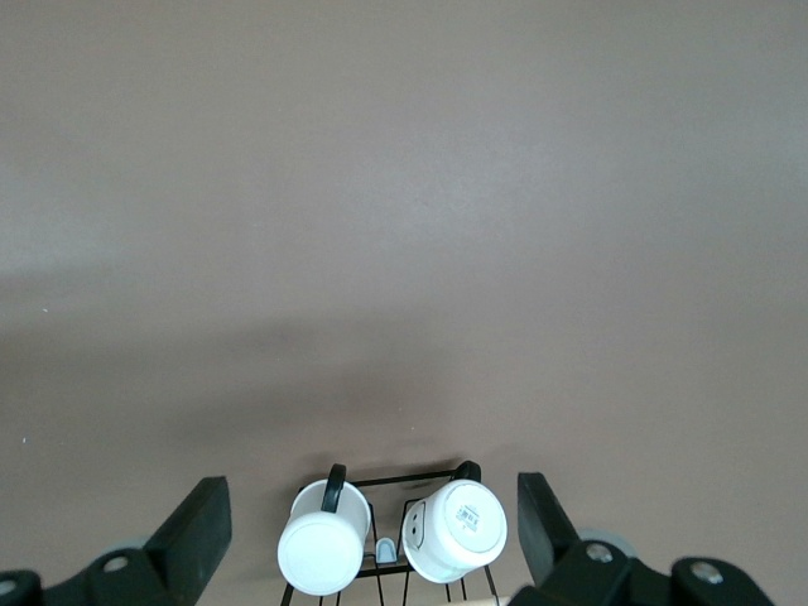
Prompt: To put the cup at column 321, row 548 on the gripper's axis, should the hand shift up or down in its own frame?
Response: The gripper should go down.

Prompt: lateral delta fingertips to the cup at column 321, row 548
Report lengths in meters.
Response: From here, 0.073 m to the left.

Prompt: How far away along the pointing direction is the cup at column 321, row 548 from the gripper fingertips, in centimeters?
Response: Close to 30.4 cm.

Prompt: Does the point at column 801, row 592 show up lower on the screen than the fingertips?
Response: Yes.

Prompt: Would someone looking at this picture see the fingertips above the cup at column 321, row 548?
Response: Yes.

